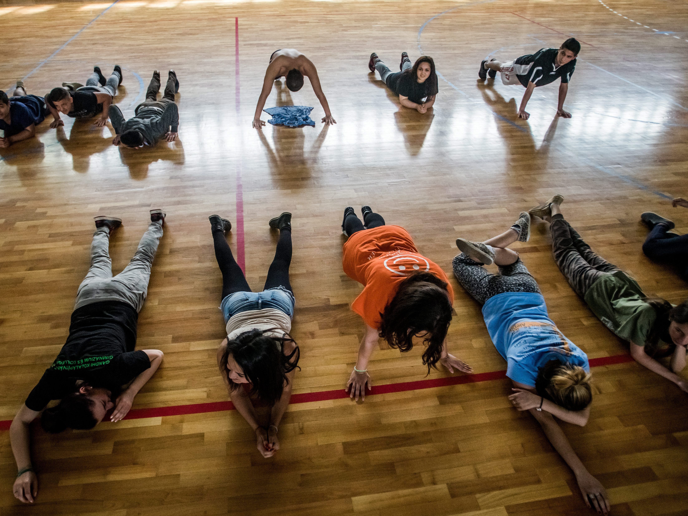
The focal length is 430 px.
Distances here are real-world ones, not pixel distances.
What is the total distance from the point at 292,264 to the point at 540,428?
2.02m

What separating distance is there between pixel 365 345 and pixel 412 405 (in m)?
0.50

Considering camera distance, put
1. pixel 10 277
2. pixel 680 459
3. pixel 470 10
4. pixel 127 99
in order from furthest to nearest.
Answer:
pixel 470 10 → pixel 127 99 → pixel 10 277 → pixel 680 459

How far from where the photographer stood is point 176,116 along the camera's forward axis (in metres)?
5.27

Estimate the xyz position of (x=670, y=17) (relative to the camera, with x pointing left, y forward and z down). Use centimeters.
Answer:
(-727, 1042, -540)

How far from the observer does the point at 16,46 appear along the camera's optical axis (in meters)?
7.52

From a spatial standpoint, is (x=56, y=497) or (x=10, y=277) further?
(x=10, y=277)

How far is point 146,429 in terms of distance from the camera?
2.39m

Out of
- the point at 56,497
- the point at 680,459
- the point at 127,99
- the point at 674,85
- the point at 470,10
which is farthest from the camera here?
the point at 470,10

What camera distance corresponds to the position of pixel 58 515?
2.03 m

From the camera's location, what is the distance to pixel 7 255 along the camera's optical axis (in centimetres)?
334

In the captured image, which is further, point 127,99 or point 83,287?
point 127,99

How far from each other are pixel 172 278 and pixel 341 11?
30.6 feet

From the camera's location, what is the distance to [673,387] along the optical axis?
9.56 ft

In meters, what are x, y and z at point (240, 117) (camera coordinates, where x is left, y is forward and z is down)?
(1.41, 5.61, -1.89)

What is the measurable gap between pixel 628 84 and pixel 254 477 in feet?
25.5

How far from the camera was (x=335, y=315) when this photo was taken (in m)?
3.13

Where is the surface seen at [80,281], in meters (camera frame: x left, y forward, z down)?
(2.10, 3.18, 0.19)

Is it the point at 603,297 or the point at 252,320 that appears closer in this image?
the point at 252,320

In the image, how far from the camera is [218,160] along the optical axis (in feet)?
15.5

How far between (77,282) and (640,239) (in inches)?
188

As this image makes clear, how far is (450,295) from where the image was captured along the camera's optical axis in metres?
2.32

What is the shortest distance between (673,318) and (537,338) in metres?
0.78
